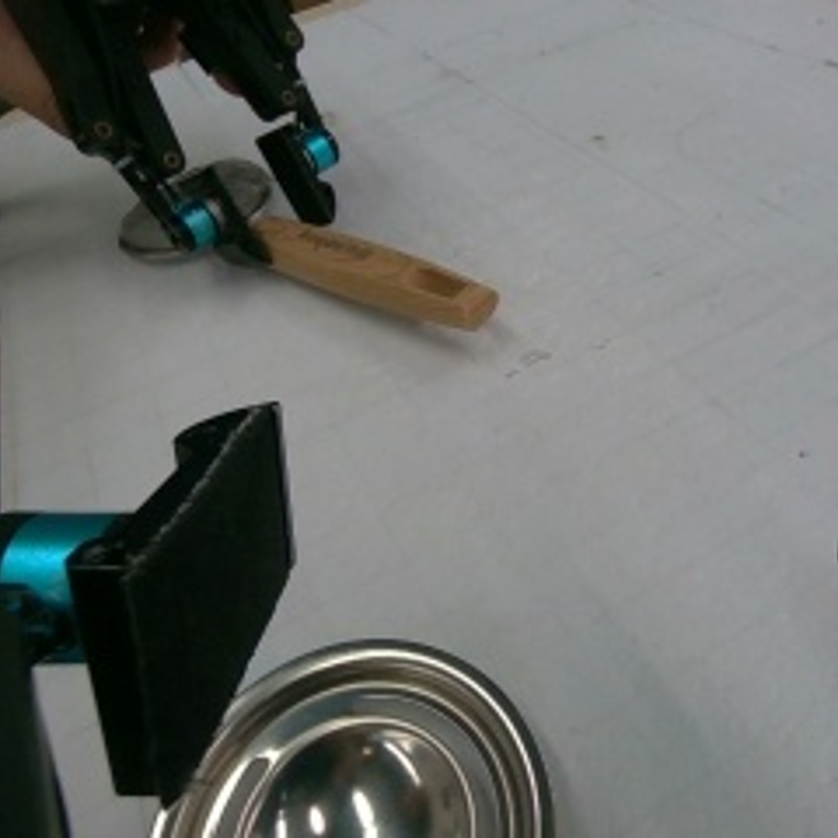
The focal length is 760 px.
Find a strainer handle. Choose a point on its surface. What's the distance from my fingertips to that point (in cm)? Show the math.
Where the fingertips would meet: pixel (549, 462), depth ~ 11.2 cm
Strainer handle: pixel (375, 270), depth ~ 25.5 cm
Forward = object depth - fingertip depth = 25.5 - 11.2 = 14.3 cm
Right of the fingertips ~ -4.7 cm
Down from the fingertips ~ -5.6 cm
Straight-line distance = sqrt(forward**2 + right**2 + down**2) = sqrt(14.3**2 + (-4.7)**2 + (-5.6)**2) = 16.1 cm
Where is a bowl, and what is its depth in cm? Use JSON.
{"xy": [361, 748], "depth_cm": 14.7}
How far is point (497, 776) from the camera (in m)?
0.136
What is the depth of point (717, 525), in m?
0.182
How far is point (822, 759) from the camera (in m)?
0.141
